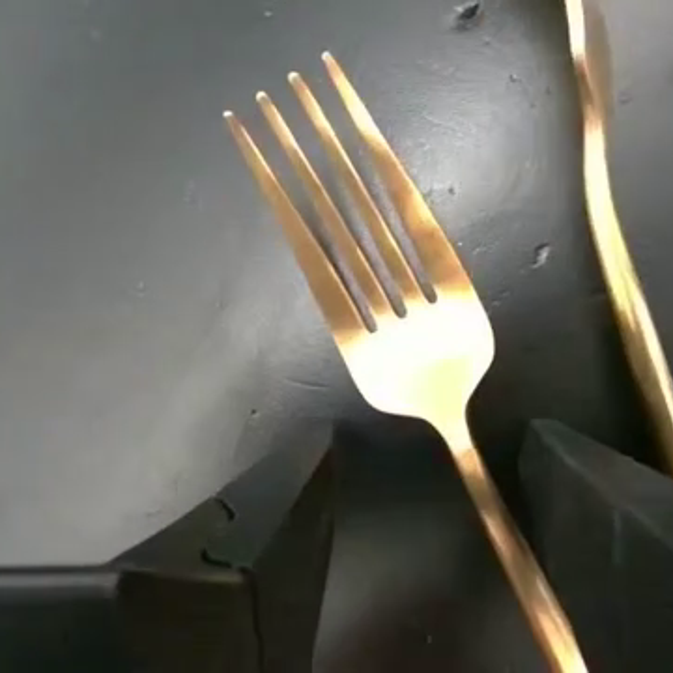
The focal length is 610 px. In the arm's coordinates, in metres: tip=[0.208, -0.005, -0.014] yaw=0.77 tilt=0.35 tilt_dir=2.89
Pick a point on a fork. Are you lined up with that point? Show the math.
Fork: at (415, 352)
Spot straight below the gripper: (433, 447)
Offset right in the picture ~ -0.002 m
Offset up in the picture ~ 0.018 m
Picture right, in the arm's axes = (cos(yaw), sin(yaw)) = (cos(0.77), sin(0.77)) = (0.718, 0.696)
Picture up, in the arm's axes = (-sin(yaw), cos(yaw)) = (-0.696, 0.718)
Move = offset right * picture right + offset up * picture up = -0.002 * (0.718, 0.696) + 0.018 * (-0.696, 0.718) = (-0.014, 0.012) m
Goal = tip + move = (0.208, -0.005) + (-0.014, 0.012) = (0.194, 0.007) m
Distance to move = sqrt((-0.014)**2 + 0.012**2) = 0.018 m
Lined up (within 0.02 m)? 0.018 < 0.02, so yes
